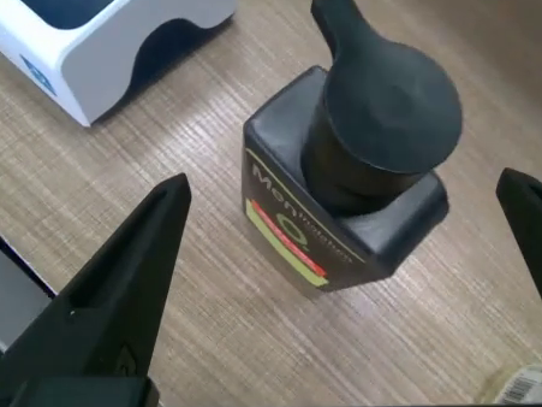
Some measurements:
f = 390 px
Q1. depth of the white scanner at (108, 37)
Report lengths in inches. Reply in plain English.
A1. In camera coordinates, the white scanner at (108, 37) has a depth of 7.1 in.

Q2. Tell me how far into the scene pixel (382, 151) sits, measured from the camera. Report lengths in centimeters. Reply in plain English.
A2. The distance from the camera to pixel (382, 151) is 8.3 cm.

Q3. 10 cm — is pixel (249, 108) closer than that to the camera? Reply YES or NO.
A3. NO

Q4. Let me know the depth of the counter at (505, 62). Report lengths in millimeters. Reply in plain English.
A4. The camera is separated from the counter at (505, 62) by 255 mm.

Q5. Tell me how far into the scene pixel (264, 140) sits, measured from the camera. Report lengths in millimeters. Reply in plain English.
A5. From the lens, pixel (264, 140) is about 116 mm away.

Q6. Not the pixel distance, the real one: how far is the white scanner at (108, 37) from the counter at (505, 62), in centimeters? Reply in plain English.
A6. The direct distance between the white scanner at (108, 37) and the counter at (505, 62) works out to 24.5 cm.

